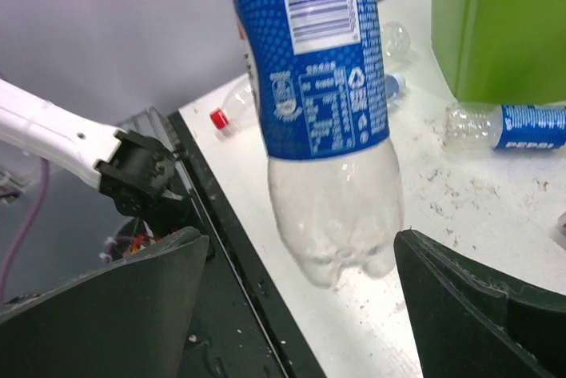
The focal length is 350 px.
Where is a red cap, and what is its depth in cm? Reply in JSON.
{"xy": [217, 116], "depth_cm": 58.0}
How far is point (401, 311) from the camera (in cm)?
38.4
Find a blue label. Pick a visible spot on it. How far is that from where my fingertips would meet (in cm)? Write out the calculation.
Where the fingertips would meet: pixel (299, 234), depth ≈ 14.9 cm
Blue label: pixel (314, 55), depth ≈ 11.9 cm
Ahead = object depth - fingertip depth = 11.9 - 14.9 = -3.0 cm
Right of the fingertips ≈ 0.6 cm
Down from the fingertips ≈ -6.5 cm
Distance = sqrt(ahead^2 + right^2 + down^2) = sqrt((-3.0)^2 + 0.6^2 + (-6.5)^2) = 7.2 cm
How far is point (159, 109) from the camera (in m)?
0.70
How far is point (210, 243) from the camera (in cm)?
47.9
